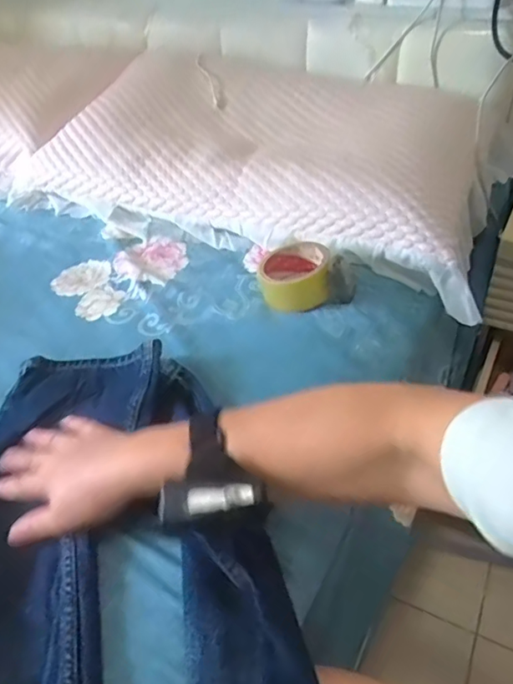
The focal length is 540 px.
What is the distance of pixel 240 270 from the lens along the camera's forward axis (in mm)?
753

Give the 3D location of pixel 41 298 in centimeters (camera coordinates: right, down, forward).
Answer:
(-28.4, -5.7, 71.8)

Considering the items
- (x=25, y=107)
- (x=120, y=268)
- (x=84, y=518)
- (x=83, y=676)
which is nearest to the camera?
(x=83, y=676)

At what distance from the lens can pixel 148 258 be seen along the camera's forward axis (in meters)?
0.79

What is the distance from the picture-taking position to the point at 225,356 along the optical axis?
61.3cm

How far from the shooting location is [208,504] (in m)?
0.35

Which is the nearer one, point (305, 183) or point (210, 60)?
point (305, 183)

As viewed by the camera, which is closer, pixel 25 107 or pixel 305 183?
pixel 305 183

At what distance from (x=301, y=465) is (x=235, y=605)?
127 mm

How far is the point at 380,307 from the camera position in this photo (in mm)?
671

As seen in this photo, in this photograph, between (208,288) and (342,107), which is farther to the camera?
(342,107)

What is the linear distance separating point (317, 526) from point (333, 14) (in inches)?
36.41

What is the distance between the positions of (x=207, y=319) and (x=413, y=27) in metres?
0.66

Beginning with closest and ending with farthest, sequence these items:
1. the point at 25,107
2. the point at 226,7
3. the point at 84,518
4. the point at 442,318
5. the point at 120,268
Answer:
the point at 84,518, the point at 442,318, the point at 120,268, the point at 25,107, the point at 226,7

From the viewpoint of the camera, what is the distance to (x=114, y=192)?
33.99 inches

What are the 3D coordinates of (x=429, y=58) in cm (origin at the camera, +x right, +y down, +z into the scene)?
(29.6, -48.3, 93.3)

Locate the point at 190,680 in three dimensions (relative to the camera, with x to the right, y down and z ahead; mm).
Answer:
(-46, 236, 379)

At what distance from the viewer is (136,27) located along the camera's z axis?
1.17 m

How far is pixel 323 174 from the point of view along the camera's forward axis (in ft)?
2.39

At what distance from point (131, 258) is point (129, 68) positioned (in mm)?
453

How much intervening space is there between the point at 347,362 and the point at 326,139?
0.38 meters

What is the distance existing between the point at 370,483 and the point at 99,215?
67.2 centimetres

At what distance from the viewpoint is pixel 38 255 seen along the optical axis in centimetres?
80.0
